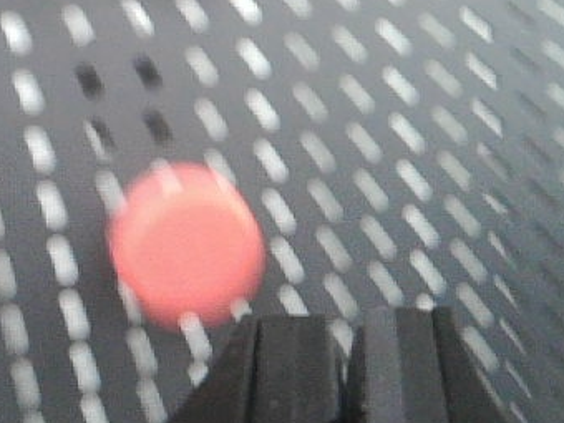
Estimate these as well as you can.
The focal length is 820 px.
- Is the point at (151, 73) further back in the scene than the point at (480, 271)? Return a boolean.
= False
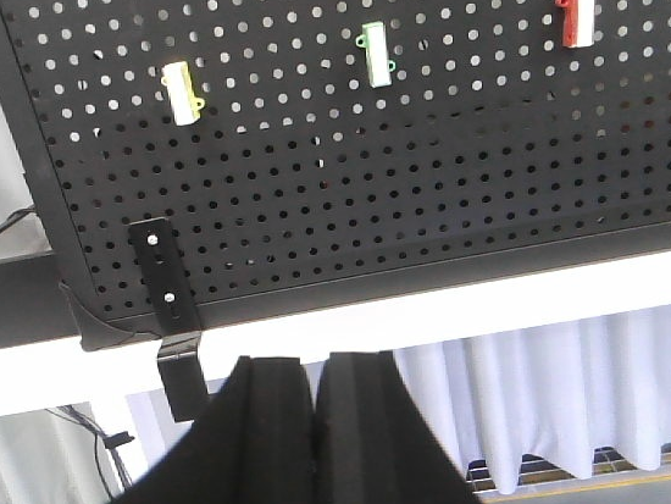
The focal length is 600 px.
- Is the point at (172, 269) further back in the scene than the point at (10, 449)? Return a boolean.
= False
